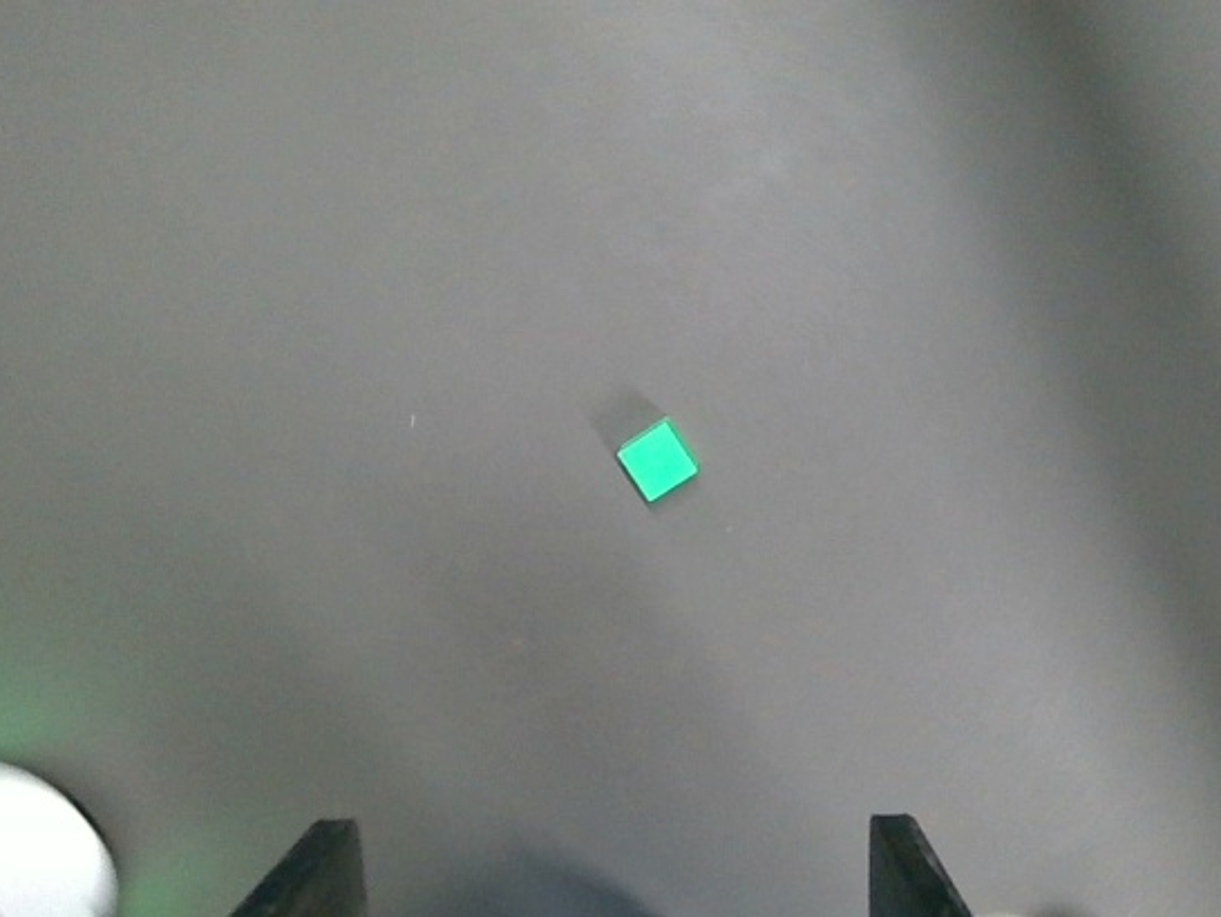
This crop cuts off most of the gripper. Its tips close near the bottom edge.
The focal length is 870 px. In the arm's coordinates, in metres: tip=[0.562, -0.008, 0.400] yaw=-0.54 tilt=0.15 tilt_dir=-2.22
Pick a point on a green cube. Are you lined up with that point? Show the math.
Green cube: pixel (658, 464)
Going straight down, the gripper lands at: (667, 494)
Error right in the picture: about -0.005 m
Error up in the picture: about 0.020 m
Picture right, in the arm's axes = (cos(yaw), sin(yaw)) = (cos(-0.54), sin(-0.54)) = (0.858, -0.514)
Picture up, in the arm's axes = (-sin(yaw), cos(yaw)) = (0.514, 0.858)
Move = error right * picture right + error up * picture up = -0.005 * (0.858, -0.514) + 0.020 * (0.514, 0.858) = (0.006, 0.020) m
Target = tip + move = (0.562, -0.008) + (0.006, 0.020) = (0.568, 0.012) m
Length of the move = sqrt(0.006^2 + 0.020^2) = 0.021 m
Lined up (within 0.02 m)? 0.021 >= 0.02, so no
